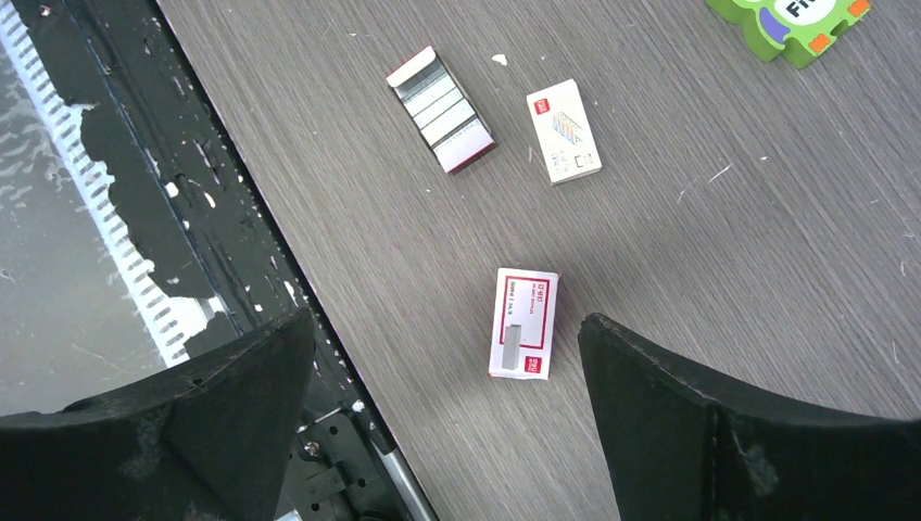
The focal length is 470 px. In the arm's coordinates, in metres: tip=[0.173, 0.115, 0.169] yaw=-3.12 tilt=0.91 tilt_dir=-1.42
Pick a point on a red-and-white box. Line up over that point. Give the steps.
Red-and-white box: at (526, 288)
Spot straight below the gripper: (489, 299)
Error right in the picture ≈ 0.024 m
Error up in the picture ≈ 0.007 m
Picture right, in the arm's axes = (cos(yaw), sin(yaw)) = (cos(-3.12), sin(-3.12)) = (-1.000, -0.022)
Picture up, in the arm's axes = (-sin(yaw), cos(yaw)) = (0.022, -1.000)
Move = error right × picture right + error up × picture up = 0.024 × (-1.000, -0.022) + 0.007 × (0.022, -1.000) = (-0.024, -0.008) m
Goal = tip + move = (0.173, 0.115) + (-0.024, -0.008) = (0.149, 0.107) m
Distance to move = √((-0.024)² + (-0.008)²) = 0.025 m
Lined up to begin with (within 0.02 m)? 0.025 ≥ 0.02, so no
